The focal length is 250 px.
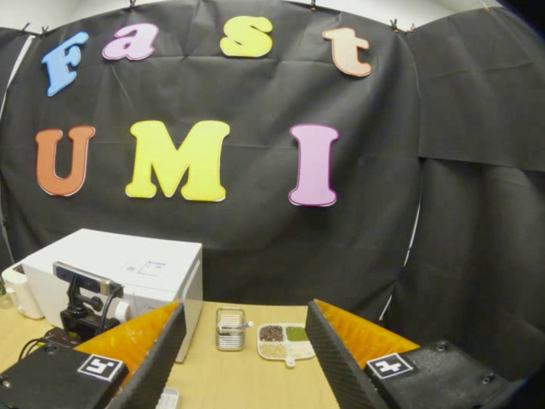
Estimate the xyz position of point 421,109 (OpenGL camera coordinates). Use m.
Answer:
(0.589, 0.410, -0.738)

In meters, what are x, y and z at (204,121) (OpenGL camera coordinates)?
(-0.216, 0.312, -0.740)

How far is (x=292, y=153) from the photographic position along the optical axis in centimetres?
77.3

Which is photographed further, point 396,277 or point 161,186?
point 396,277

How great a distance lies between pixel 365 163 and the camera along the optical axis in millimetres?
789

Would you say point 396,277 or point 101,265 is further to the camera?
point 396,277

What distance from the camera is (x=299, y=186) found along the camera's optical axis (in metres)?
0.79

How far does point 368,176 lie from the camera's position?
79.8cm

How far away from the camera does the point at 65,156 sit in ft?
2.15

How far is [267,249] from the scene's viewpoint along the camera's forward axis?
0.82 m

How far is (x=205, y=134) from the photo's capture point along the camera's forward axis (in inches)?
29.46

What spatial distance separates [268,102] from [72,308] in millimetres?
802

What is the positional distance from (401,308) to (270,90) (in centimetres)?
106.4

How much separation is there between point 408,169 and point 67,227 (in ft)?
4.39

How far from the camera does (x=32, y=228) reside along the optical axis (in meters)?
0.67

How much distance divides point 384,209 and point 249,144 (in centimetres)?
54.1

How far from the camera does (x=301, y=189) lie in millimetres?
788

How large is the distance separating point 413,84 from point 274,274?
1.00m

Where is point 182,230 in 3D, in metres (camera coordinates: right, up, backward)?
(-0.304, -0.100, -0.782)

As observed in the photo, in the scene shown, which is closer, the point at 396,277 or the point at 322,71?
the point at 322,71

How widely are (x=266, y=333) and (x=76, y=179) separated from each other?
0.89 meters
